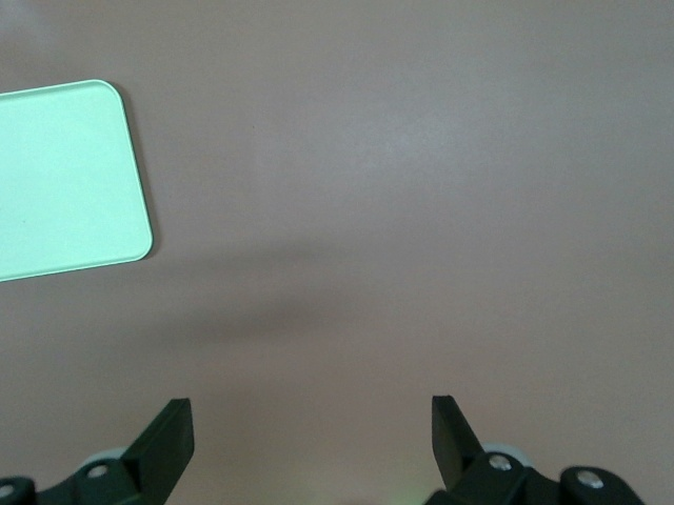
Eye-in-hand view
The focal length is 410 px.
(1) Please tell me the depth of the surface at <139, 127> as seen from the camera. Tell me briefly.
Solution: The depth is 593mm.
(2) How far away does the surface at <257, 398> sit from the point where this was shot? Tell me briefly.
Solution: 657mm from the camera.
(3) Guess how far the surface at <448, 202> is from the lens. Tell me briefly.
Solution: Maybe 608mm.
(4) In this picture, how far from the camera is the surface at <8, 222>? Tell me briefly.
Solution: 611mm.
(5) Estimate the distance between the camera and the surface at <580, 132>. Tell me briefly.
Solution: Around 590mm.
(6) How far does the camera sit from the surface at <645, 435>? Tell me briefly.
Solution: It's about 665mm away.
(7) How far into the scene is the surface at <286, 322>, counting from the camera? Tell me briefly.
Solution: The depth is 637mm.
